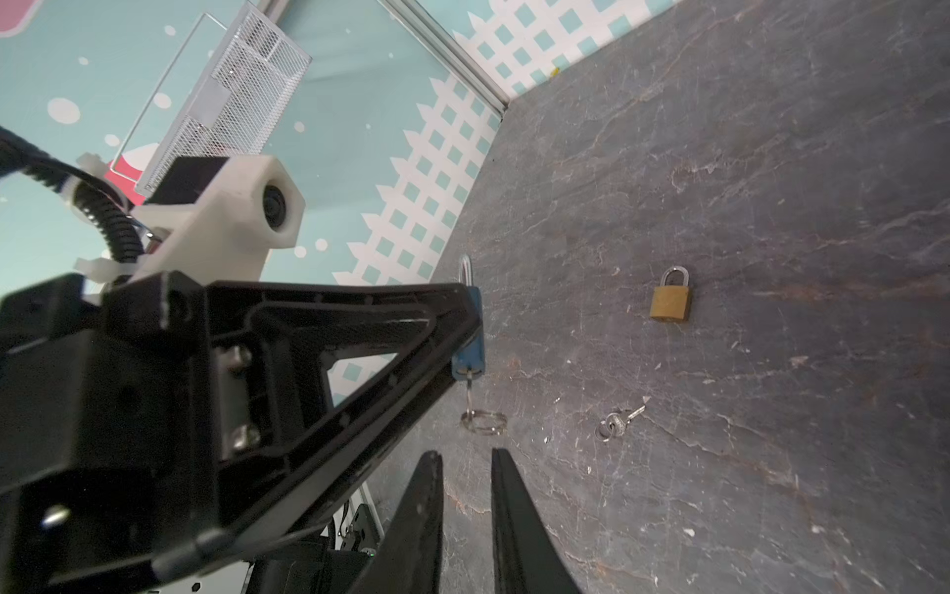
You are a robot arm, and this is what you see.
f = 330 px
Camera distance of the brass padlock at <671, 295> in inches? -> approx. 10.0 in
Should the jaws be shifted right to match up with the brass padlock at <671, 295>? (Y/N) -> Y
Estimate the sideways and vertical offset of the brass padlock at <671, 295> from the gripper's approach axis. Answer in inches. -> right: 6.2 in, then down: 1.3 in
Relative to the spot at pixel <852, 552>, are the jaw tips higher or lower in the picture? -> higher
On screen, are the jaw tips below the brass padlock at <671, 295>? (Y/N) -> Y
